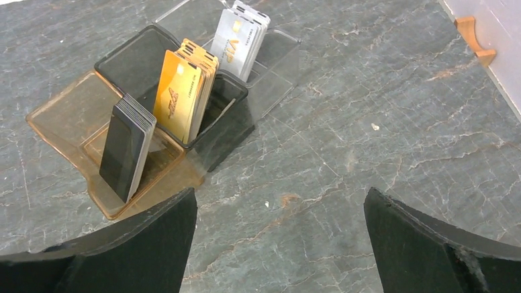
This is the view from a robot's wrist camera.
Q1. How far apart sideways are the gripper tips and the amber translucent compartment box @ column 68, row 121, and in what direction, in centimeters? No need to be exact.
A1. Left: 23 centimeters

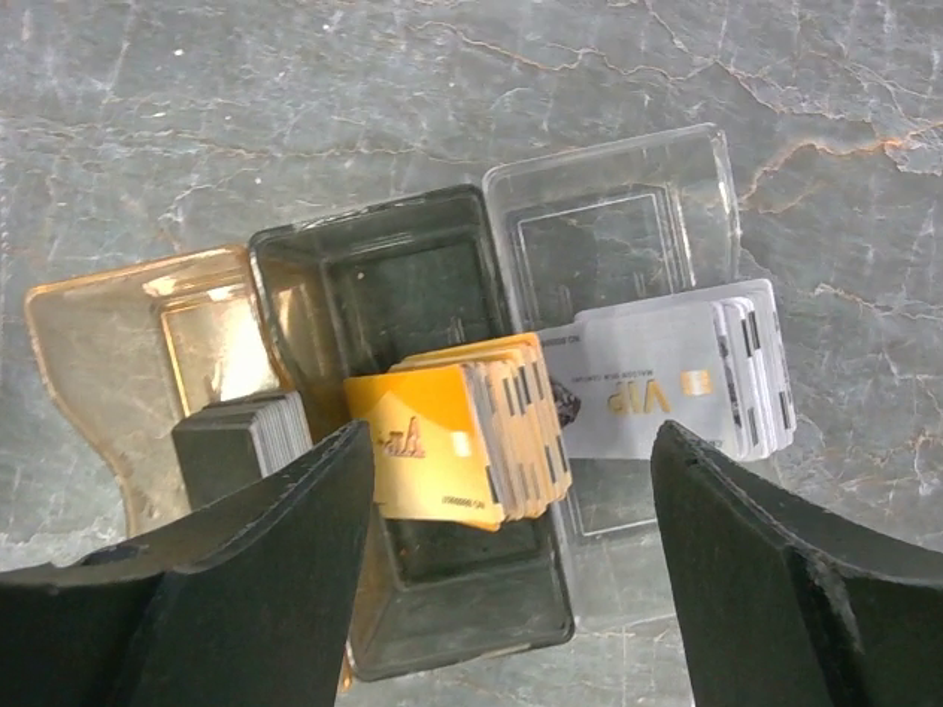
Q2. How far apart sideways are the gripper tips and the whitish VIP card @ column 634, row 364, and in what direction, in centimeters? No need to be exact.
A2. Right: 4 centimeters

